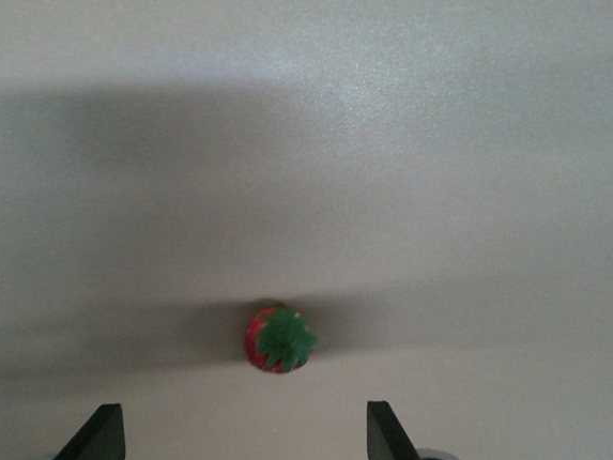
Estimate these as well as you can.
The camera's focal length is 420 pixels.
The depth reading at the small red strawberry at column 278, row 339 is 0.187 metres.
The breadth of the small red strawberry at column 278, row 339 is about 0.031 metres.
